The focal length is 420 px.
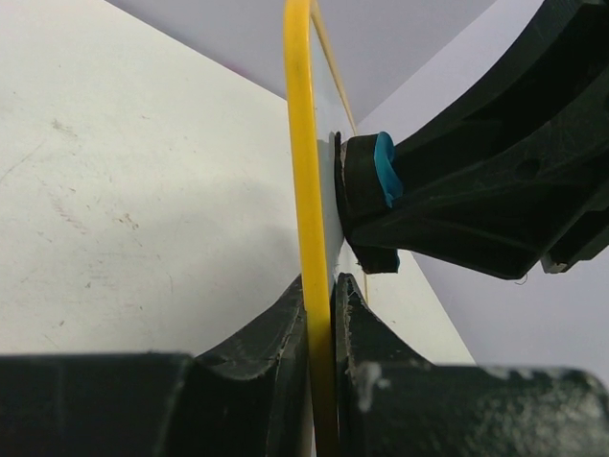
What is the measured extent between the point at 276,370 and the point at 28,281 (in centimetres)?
26.0

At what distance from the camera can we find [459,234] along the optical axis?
0.175 meters

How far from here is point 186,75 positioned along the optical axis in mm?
574

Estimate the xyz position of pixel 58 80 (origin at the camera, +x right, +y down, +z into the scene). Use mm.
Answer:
(-221, -134, 395)

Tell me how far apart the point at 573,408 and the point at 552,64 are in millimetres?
158

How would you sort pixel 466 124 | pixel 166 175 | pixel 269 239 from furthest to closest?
1. pixel 269 239
2. pixel 166 175
3. pixel 466 124

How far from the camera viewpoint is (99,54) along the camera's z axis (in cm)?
46.2

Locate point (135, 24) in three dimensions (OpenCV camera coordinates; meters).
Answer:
(-0.217, -0.264, 0.559)

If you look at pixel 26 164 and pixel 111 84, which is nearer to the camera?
pixel 26 164

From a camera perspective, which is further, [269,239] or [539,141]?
[269,239]

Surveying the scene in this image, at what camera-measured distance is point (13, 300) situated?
257mm

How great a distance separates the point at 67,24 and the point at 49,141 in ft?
0.603

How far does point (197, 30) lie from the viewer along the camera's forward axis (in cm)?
62.9

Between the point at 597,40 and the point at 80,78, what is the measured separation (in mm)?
431

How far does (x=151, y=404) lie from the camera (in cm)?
3.2

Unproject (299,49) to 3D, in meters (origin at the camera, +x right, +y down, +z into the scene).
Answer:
(-0.001, -0.043, 0.100)

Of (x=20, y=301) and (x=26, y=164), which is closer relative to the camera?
(x=20, y=301)

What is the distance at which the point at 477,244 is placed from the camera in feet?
0.584

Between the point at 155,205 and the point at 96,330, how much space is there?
0.138 m

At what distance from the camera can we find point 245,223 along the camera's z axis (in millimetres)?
472

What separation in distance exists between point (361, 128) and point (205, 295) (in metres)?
0.703

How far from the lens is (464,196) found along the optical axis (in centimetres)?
15.3

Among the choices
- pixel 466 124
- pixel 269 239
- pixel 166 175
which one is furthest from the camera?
pixel 269 239
